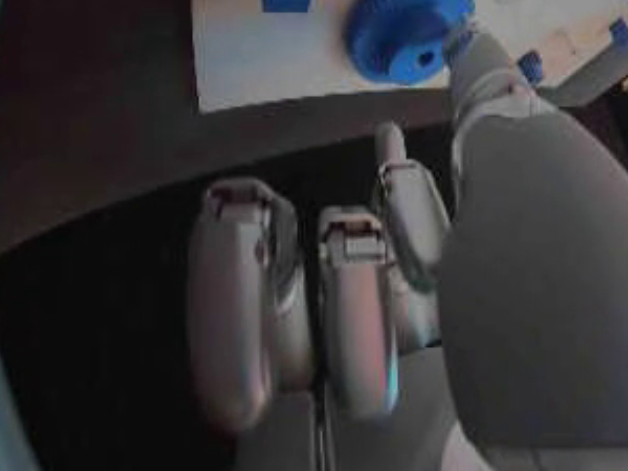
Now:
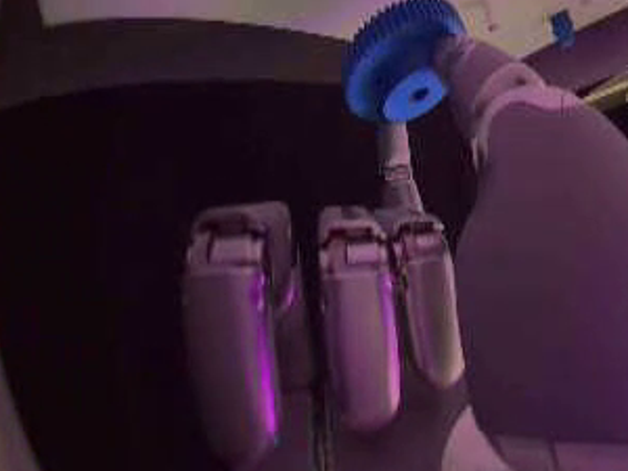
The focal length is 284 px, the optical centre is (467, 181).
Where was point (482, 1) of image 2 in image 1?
[562, 31]
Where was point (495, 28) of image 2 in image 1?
[575, 51]
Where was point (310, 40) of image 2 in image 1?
[426, 93]
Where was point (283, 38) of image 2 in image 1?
[405, 95]
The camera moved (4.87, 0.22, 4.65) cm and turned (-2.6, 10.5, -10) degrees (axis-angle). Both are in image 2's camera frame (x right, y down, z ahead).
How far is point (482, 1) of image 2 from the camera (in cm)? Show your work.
In image 1: (562, 31)
Lens distortion: too large to triangulate
Estimated depth ≈ 19.1 cm
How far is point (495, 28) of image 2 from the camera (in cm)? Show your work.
In image 1: (575, 51)
Lens distortion: too large to triangulate
Estimated depth ≈ 23.9 cm
